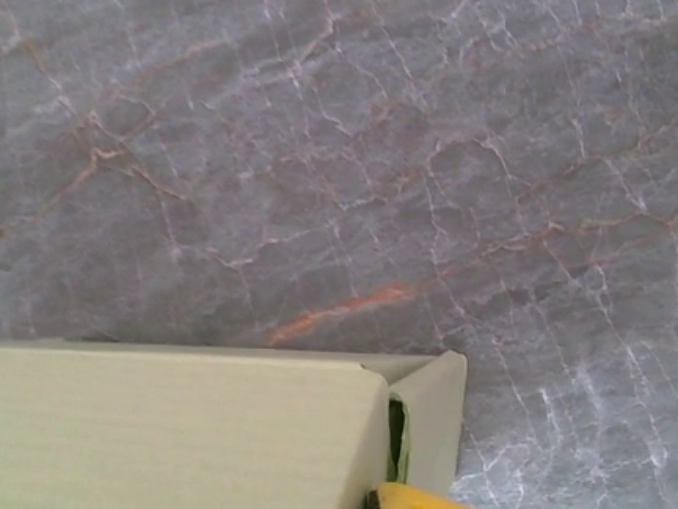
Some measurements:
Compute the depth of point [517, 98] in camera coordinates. I'd estimate 7.6 in.
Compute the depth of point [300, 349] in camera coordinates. I'd estimate 8.3 in.
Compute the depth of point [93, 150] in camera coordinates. I'd estimate 9.7 in.
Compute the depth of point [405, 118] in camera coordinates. I'd estimate 8.1 in.
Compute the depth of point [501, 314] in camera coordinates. I'd estimate 7.5 in.
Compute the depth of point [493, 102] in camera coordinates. I'd estimate 7.7 in.
